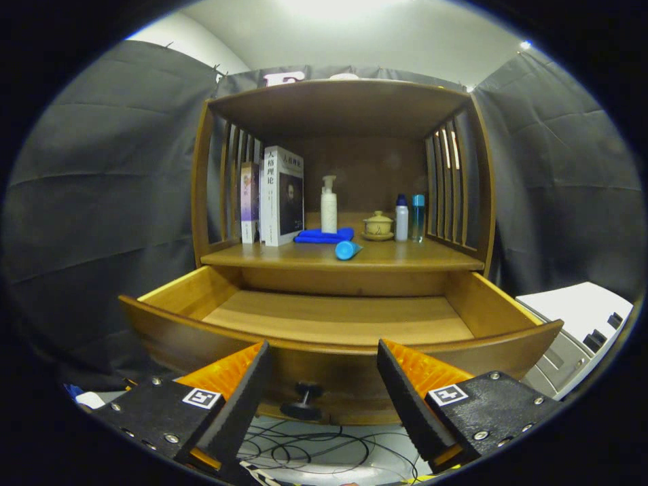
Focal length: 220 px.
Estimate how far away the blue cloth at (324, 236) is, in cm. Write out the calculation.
True size ≈ 14.6 cm
Edges: (294, 238), (353, 235)
Size in the image = sqrt((353 - 294)^2 + (238 - 235)^2) = 59 px
Distance from the camera = focal length * true size / size in the image = 220 * 14.6 / 59 = 54.4 cm
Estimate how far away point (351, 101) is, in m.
0.378
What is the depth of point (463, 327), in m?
0.319
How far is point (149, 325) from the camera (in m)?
0.203
